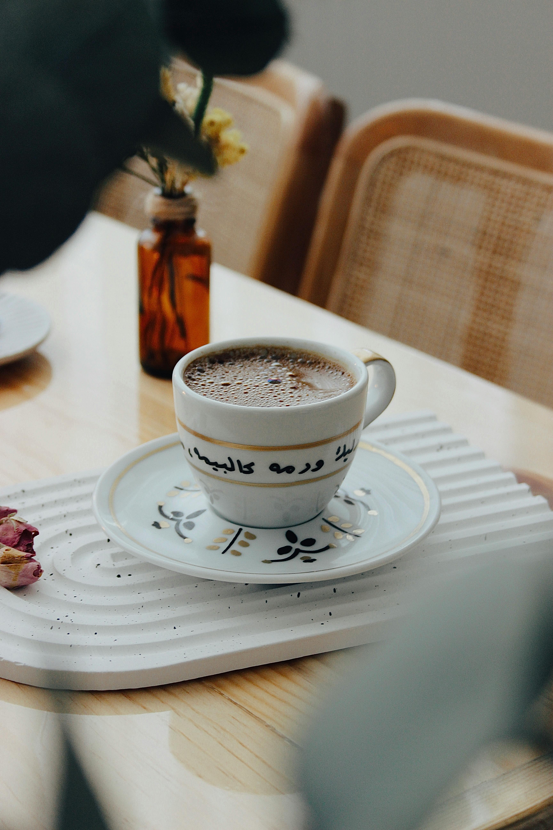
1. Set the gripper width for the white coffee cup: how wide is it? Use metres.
0.081
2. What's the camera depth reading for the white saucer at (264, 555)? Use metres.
0.452
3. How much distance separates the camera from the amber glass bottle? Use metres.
0.649
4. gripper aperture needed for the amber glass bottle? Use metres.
0.036
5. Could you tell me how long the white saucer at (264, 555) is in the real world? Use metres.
0.128
